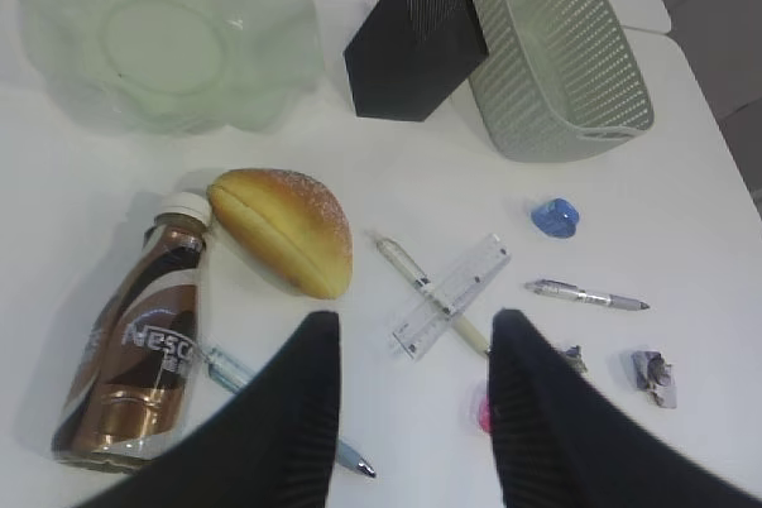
Find the offset of the coffee bottle @ <121, 415> from the fingertip point, expressed in the gripper frame.
(1) 14.6 cm to the left, then 14.6 cm down, then 15.3 cm forward (2) 14.6 cm to the right, then 14.6 cm up, then 15.3 cm forward (3) 14.6 cm to the right, then 14.6 cm down, then 15.3 cm forward (4) 14.6 cm to the left, then 14.6 cm up, then 15.3 cm forward
(1)
How far is the bread @ <282, 215> from my fingertips?
(1) 59.9 cm (2) 29.9 cm (3) 42.3 cm (4) 84.8 cm
(2)
